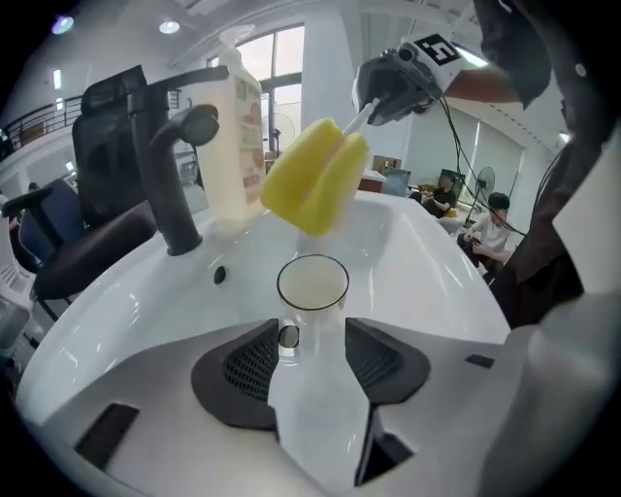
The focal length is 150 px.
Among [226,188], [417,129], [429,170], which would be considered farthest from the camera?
[429,170]

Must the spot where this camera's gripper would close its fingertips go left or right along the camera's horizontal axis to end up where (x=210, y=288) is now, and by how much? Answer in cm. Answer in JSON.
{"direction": "left", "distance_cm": 12.1}

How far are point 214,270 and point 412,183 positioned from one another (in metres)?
3.949

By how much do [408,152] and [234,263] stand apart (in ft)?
12.509

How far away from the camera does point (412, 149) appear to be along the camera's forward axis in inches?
96.53

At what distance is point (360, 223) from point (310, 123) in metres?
3.664

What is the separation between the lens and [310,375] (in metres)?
0.148

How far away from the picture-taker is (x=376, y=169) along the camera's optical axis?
2.846 metres

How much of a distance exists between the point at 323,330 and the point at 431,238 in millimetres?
220

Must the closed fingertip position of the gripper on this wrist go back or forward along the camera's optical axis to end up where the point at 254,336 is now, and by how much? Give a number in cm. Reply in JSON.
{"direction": "back", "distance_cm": 3.3}

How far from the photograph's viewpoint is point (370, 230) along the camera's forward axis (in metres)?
0.326

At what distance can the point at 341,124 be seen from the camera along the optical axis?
2.568m

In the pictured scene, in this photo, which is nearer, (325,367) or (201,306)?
(201,306)

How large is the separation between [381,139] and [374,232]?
134.14 inches

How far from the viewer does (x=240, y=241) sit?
185 mm

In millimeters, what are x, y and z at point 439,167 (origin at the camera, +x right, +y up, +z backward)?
(2815, 1807, -2423)

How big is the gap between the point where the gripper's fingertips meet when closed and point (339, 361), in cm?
10.9

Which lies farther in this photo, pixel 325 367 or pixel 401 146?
pixel 401 146

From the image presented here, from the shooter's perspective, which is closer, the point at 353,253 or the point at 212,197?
the point at 212,197

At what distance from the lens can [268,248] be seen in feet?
0.798

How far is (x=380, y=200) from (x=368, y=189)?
0.714 metres

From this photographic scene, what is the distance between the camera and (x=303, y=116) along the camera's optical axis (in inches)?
105.24

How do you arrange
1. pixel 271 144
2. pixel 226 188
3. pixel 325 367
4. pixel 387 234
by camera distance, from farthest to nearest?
pixel 271 144, pixel 387 234, pixel 226 188, pixel 325 367

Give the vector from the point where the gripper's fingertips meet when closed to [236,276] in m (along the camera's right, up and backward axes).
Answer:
(-0.108, 0.016, -0.067)

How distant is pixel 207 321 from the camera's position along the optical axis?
0.130 m

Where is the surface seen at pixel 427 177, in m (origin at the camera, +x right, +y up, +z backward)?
(2.608, 1.622, -2.651)

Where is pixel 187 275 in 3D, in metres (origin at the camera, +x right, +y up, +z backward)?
(-0.127, -0.028, -0.120)
